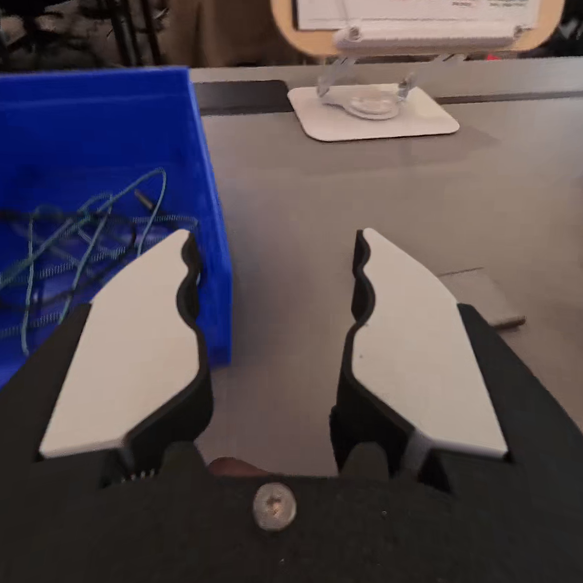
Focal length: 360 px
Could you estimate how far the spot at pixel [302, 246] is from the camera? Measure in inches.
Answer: 13.2 in.
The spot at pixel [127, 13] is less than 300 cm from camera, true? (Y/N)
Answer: Y.
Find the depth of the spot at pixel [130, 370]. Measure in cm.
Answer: 7.4 cm.
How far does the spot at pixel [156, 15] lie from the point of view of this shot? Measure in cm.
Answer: 313.2 cm.
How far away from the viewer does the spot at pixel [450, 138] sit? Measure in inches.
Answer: 19.0 in.
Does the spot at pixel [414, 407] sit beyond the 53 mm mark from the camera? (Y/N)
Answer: Y.
